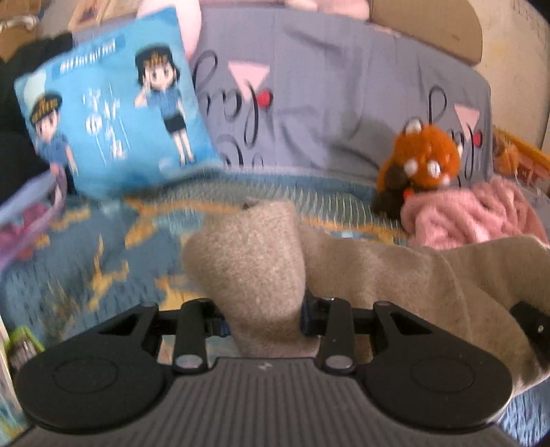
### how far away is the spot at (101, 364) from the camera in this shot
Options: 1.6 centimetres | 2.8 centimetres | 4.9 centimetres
4.9 centimetres

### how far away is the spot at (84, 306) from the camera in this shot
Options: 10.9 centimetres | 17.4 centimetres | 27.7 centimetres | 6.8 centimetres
27.7 centimetres

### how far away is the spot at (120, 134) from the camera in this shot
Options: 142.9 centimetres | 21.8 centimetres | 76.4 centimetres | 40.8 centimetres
40.8 centimetres

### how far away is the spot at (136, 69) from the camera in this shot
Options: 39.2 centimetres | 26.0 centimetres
39.2 centimetres

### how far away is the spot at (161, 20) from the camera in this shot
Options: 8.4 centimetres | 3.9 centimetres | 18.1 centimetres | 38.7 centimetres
38.7 centimetres

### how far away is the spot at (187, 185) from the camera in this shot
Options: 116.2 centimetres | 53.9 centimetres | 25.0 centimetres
53.9 centimetres

